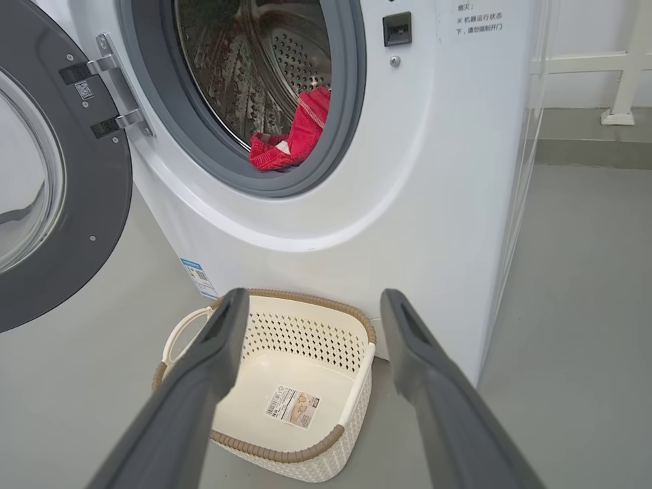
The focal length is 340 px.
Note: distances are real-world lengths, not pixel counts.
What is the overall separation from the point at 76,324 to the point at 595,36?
4.678 ft

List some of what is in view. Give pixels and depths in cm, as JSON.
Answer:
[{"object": "metal hinge", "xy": [122, 122], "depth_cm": 45.4}]

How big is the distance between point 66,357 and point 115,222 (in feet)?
1.372

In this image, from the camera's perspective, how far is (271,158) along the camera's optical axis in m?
0.474

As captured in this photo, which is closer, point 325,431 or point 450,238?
point 450,238

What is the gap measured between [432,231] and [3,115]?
1.668 ft

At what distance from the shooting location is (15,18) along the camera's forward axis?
337 mm

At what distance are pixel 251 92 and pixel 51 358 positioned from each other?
0.719 meters

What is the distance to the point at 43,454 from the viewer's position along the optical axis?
51.3cm

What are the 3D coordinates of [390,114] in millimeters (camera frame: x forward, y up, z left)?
(300, 116, -58)

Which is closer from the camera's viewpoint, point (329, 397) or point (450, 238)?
point (450, 238)

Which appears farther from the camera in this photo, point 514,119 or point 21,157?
point 21,157

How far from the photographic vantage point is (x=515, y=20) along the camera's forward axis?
207 millimetres

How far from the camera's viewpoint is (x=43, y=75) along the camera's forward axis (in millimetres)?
371

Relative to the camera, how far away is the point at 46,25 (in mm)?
360

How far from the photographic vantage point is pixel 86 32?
0.402 metres

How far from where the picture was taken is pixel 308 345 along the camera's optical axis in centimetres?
55.9

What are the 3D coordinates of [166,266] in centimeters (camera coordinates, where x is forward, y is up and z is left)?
(87.4, -6.0, 43.2)
